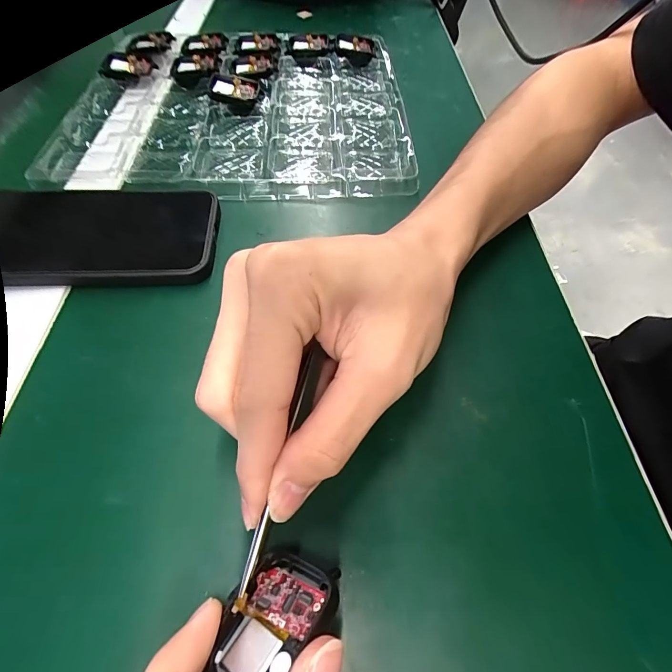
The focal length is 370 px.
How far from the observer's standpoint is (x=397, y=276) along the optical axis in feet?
0.472

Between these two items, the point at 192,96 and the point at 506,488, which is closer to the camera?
the point at 506,488

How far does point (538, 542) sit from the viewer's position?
0.157 meters

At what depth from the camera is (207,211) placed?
0.243 m

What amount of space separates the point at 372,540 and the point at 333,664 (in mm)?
54

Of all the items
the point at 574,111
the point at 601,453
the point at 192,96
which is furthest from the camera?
the point at 192,96

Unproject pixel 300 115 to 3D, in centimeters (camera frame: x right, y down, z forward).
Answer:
(-3.2, -19.9, 33.3)

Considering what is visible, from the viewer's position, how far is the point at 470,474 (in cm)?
17.2

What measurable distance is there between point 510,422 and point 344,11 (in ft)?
1.871

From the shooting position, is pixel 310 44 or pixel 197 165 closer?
pixel 197 165

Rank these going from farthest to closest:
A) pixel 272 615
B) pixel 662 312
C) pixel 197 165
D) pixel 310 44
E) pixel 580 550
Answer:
pixel 662 312 → pixel 310 44 → pixel 197 165 → pixel 580 550 → pixel 272 615

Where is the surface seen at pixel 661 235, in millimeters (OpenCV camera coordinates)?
(1139, -353, 1294)

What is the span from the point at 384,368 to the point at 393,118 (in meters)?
0.284

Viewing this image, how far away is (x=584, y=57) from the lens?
0.278 meters

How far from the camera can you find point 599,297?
1146 millimetres

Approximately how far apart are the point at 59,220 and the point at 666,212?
186.3 cm

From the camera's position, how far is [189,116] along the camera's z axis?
1.090ft

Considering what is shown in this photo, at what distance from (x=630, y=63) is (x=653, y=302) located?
116.2 cm

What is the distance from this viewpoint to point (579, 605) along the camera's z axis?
14.3 cm

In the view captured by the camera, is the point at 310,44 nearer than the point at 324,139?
No

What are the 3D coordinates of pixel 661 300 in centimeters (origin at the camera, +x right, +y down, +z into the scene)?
(100.0, -11.1, 113.8)

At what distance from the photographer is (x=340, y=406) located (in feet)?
0.438

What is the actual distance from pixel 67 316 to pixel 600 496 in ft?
0.941
